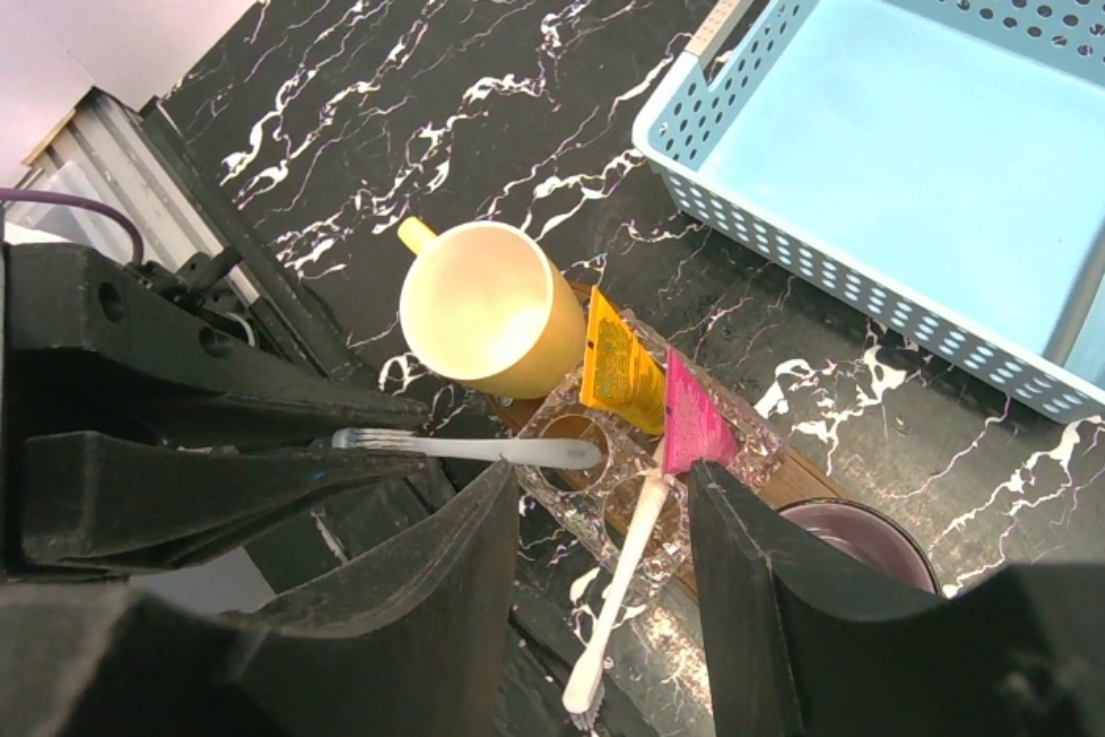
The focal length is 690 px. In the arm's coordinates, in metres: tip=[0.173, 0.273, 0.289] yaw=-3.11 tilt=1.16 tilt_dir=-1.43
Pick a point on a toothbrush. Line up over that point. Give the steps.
Toothbrush: at (461, 449)
Where the gripper would land: (725, 534)
Error right in the picture ≈ -0.074 m
Error up in the picture ≈ 0.022 m
Picture right, in the arm's axes = (cos(yaw), sin(yaw)) = (cos(-3.11), sin(-3.11)) = (-1.000, -0.032)
Picture up, in the arm's axes = (-sin(yaw), cos(yaw)) = (0.032, -1.000)
Move = error right * picture right + error up * picture up = -0.074 * (-1.000, -0.032) + 0.022 * (0.032, -1.000) = (0.075, -0.020) m
Goal = tip + move = (0.173, 0.273) + (0.075, -0.020) = (0.248, 0.253) m
Distance to move = sqrt(0.075^2 + (-0.020)^2) = 0.078 m
Lined up to begin with (within 0.02 m)? 0.078 >= 0.02, so no
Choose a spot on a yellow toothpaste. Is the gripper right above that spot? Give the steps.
Yellow toothpaste: at (624, 374)
Where the gripper would land: (725, 534)
Error right in the picture ≈ -0.025 m
Error up in the picture ≈ 0.060 m
Picture right, in the arm's axes = (cos(yaw), sin(yaw)) = (cos(-3.11), sin(-3.11)) = (-1.000, -0.032)
Picture up, in the arm's axes = (-sin(yaw), cos(yaw)) = (0.032, -1.000)
Move = error right * picture right + error up * picture up = -0.025 * (-1.000, -0.032) + 0.060 * (0.032, -1.000) = (0.027, -0.059) m
Goal = tip + move = (0.173, 0.273) + (0.027, -0.059) = (0.200, 0.214) m
Distance to move = sqrt(0.027^2 + (-0.059)^2) = 0.065 m
Lined up (within 0.02 m)? 0.065 >= 0.02, so no
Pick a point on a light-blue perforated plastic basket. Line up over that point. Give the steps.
Light-blue perforated plastic basket: at (902, 142)
Where the gripper would land: (725, 534)
Error right in the picture ≈ 0.126 m
Error up in the picture ≈ 0.237 m
Picture right, in the arm's axes = (cos(yaw), sin(yaw)) = (cos(-3.11), sin(-3.11)) = (-1.000, -0.032)
Picture up, in the arm's axes = (-sin(yaw), cos(yaw)) = (0.032, -1.000)
Move = error right * picture right + error up * picture up = 0.126 * (-1.000, -0.032) + 0.237 * (0.032, -1.000) = (-0.118, -0.241) m
Goal = tip + move = (0.173, 0.273) + (-0.118, -0.241) = (0.055, 0.032) m
Distance to move = sqrt((-0.118)^2 + (-0.241)^2) = 0.268 m
Lined up to begin with (within 0.02 m)? 0.268 >= 0.02, so no
